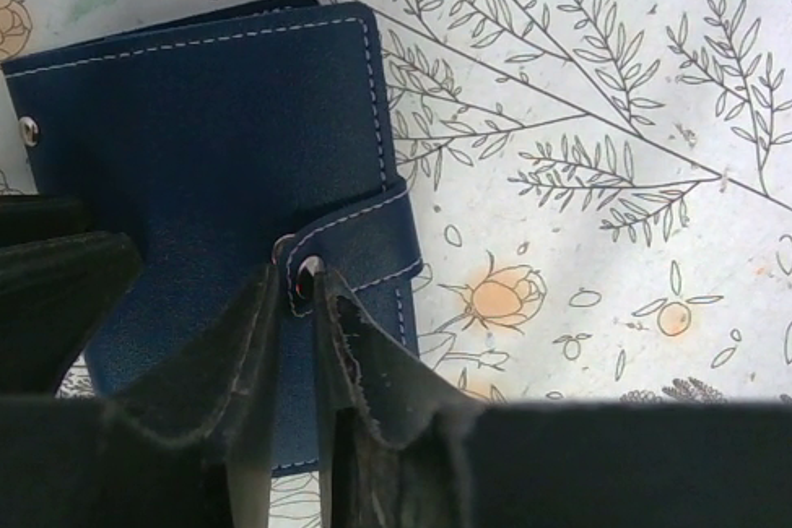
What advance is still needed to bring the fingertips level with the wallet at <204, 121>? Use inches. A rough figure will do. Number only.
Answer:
1
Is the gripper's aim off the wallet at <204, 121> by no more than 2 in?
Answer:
Yes
